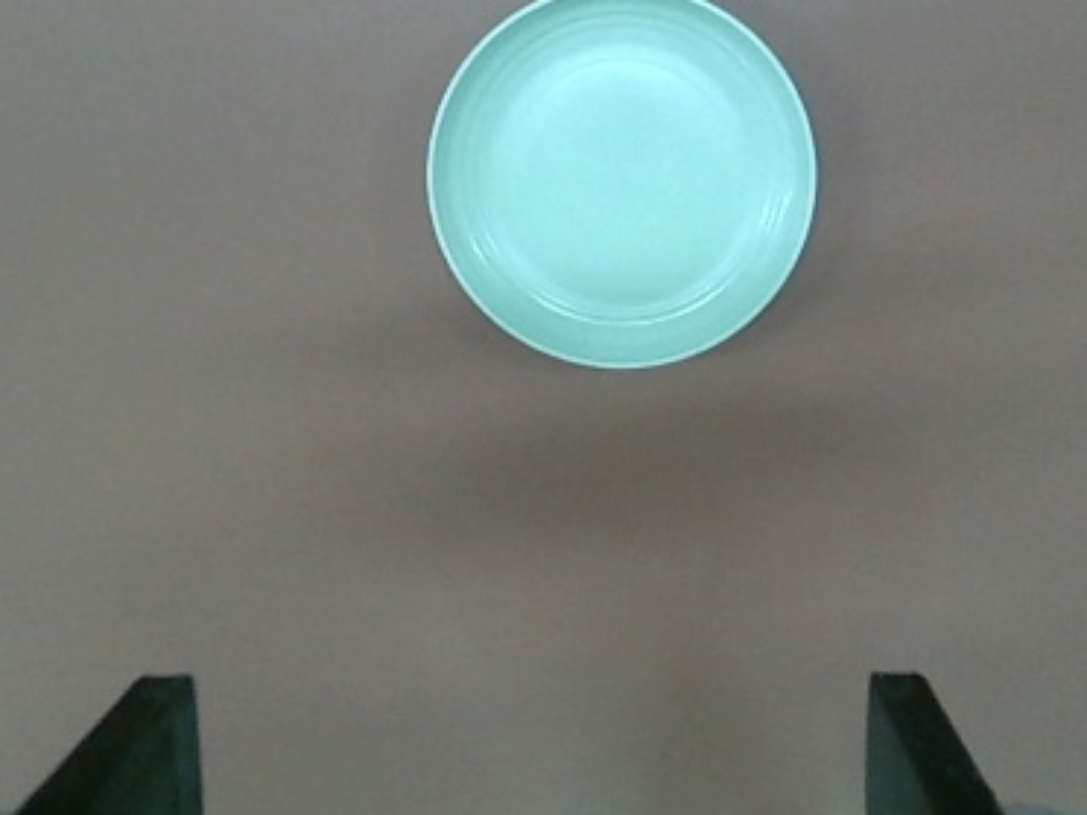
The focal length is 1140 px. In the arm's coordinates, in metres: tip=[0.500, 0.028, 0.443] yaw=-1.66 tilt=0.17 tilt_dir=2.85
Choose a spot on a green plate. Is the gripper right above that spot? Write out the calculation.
Green plate: pixel (620, 141)
Spot straight below the gripper: (615, 179)
Offset right in the picture ~ 0.003 m
Offset up in the picture ~ 0.020 m
Picture right, in the arm's axes = (cos(yaw), sin(yaw)) = (cos(-1.66), sin(-1.66)) = (-0.089, -0.996)
Picture up, in the arm's axes = (-sin(yaw), cos(yaw)) = (0.996, -0.089)
Move = offset right * picture right + offset up * picture up = 0.003 * (-0.089, -0.996) + 0.020 * (0.996, -0.089) = (0.020, -0.005) m
Goal = tip + move = (0.500, 0.028) + (0.020, -0.005) = (0.520, 0.023) m
Distance to move = sqrt(0.020**2 + (-0.005)**2) = 0.021 m
Lined up (within 0.02 m)? 0.021 >= 0.02, so no
